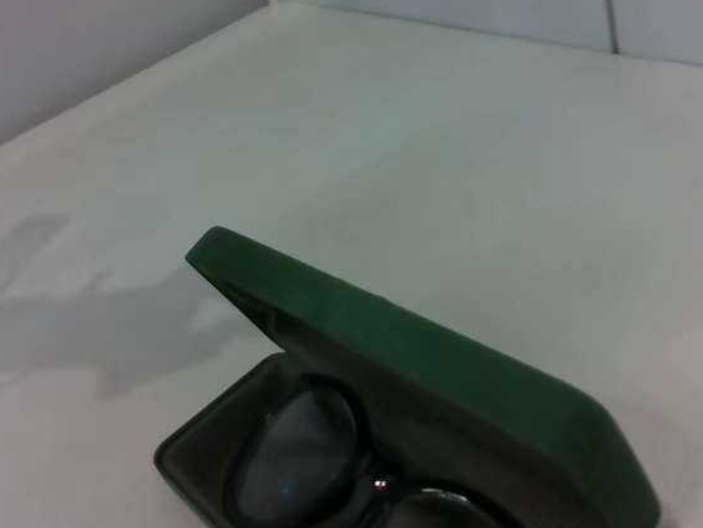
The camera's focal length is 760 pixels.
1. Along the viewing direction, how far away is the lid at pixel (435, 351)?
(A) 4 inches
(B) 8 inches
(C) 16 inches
(B) 8 inches
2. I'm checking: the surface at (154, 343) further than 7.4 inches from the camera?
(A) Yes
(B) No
(A) Yes
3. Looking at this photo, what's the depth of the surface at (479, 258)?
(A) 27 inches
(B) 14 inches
(B) 14 inches
